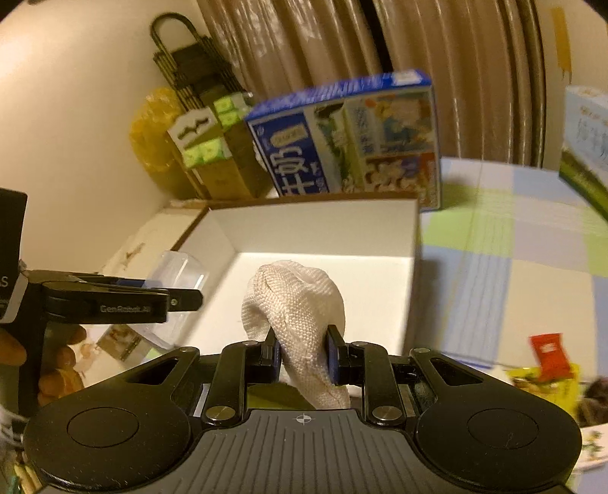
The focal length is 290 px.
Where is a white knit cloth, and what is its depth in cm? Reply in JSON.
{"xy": [296, 299], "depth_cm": 11.7}
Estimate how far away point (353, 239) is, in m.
0.407
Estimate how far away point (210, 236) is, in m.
0.471
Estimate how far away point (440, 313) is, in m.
0.321
